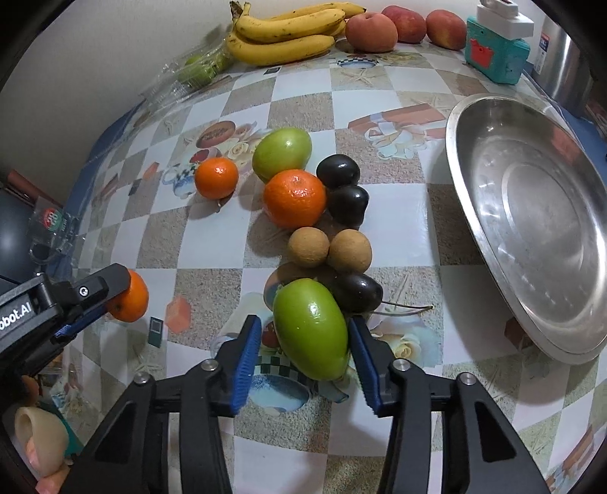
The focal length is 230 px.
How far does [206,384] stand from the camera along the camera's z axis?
64mm

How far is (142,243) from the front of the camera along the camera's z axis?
20.4 centimetres

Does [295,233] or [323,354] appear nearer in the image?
[323,354]

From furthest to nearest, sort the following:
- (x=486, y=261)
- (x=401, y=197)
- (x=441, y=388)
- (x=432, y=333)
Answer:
(x=401, y=197), (x=432, y=333), (x=486, y=261), (x=441, y=388)

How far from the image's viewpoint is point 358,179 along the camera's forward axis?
0.148 meters

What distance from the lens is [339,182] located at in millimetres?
145

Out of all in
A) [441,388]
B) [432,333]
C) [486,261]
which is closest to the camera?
[441,388]

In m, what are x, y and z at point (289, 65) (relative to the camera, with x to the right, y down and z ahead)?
(-0.017, -0.267, 0.235)

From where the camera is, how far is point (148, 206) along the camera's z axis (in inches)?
8.63

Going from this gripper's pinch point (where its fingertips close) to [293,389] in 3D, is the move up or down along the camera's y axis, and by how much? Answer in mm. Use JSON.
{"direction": "down", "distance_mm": 43}

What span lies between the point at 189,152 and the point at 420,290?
0.267m

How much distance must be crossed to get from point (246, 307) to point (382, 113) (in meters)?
0.201

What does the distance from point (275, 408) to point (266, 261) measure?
3.93 inches

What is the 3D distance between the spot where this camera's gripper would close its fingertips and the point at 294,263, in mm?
38

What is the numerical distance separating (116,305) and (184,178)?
0.501ft

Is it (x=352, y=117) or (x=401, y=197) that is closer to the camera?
(x=401, y=197)

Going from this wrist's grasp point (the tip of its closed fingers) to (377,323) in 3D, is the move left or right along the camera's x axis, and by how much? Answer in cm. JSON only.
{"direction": "right", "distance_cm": 4.4}

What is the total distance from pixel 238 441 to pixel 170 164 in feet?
0.950

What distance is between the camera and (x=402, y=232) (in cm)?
14.2

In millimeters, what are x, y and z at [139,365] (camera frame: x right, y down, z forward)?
(-152, 97, 163)

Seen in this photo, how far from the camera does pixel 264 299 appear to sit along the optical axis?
15.2cm

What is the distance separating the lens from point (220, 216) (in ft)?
0.600

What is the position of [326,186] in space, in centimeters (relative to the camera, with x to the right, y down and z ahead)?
(1.6, -5.0, 15.0)

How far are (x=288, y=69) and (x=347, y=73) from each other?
0.276 feet

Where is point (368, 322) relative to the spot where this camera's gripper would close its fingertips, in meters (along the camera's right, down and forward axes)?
(0.038, 0.000, 0.003)

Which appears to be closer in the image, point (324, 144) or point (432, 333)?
point (432, 333)

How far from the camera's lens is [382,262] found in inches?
5.51
